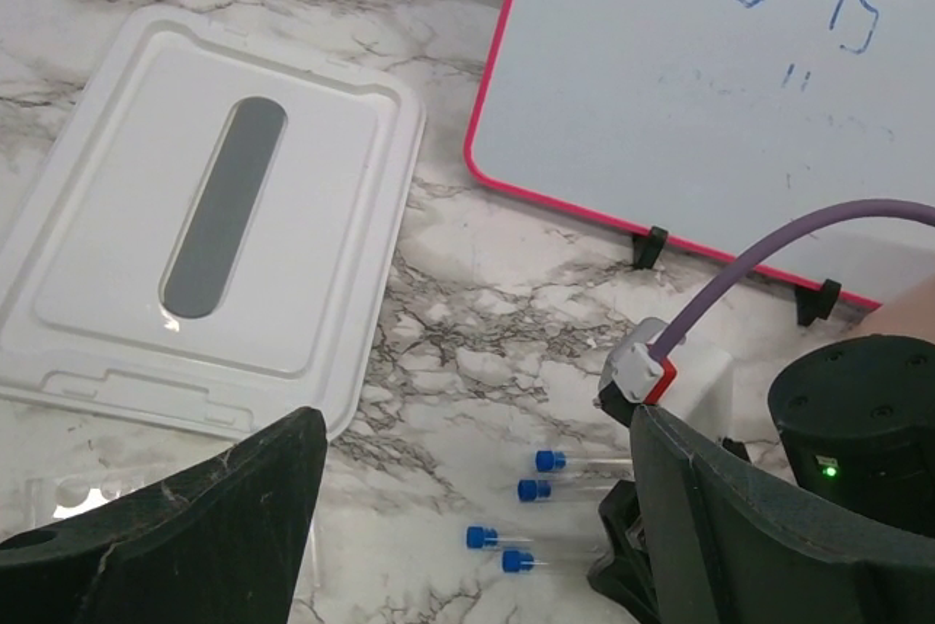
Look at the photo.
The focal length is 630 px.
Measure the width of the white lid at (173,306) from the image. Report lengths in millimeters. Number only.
212
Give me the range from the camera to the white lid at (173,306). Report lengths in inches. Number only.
14.4
